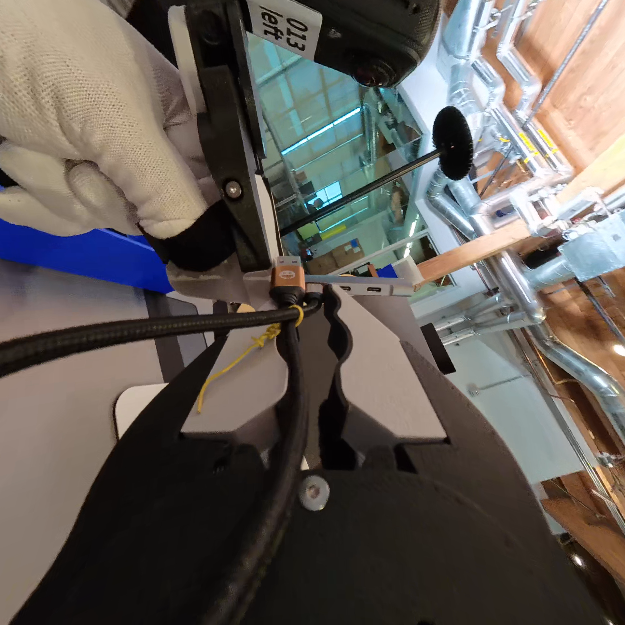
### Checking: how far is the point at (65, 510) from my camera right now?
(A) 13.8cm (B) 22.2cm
(B)

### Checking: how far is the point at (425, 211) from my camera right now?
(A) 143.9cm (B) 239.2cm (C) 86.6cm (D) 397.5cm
(D)

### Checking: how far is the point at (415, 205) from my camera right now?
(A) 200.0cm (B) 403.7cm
(B)

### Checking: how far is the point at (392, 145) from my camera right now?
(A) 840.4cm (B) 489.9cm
(B)

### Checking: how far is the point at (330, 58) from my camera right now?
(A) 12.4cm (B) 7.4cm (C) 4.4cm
(A)

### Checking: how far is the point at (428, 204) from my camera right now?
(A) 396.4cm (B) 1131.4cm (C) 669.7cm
(A)

